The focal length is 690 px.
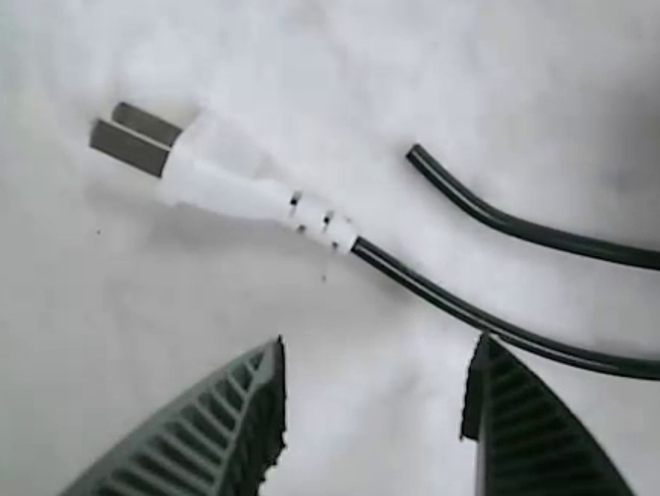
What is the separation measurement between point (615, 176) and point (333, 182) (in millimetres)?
55

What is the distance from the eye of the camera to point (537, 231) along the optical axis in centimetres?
13.4

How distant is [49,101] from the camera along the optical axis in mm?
148

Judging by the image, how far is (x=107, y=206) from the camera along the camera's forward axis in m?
0.150

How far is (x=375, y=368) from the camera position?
0.147 m

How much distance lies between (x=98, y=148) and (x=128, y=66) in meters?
0.023

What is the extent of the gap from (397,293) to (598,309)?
0.130 feet

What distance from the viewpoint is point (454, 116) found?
0.135 metres

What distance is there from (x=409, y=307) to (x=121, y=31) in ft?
0.272

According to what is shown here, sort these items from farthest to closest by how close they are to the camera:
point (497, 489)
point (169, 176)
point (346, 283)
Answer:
point (346, 283) → point (169, 176) → point (497, 489)

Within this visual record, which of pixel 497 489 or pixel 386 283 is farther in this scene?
pixel 386 283

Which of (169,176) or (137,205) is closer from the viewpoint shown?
(169,176)

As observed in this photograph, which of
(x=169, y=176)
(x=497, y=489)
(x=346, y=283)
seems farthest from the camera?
(x=346, y=283)

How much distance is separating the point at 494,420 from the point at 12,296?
11.2 centimetres

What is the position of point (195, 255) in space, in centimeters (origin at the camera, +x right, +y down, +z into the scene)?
(-2.9, 0.2, 14.9)

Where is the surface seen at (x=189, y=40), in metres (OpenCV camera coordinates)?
(-0.029, -0.042, 0.141)

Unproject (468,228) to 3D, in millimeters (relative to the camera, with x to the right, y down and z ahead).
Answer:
(28, -4, 138)

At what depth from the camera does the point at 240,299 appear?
14.9 cm

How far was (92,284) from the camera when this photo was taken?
0.154 meters

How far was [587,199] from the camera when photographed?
0.134 meters

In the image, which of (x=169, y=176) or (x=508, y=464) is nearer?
(x=508, y=464)

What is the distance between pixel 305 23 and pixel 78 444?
0.354ft

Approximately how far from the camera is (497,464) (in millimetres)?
94
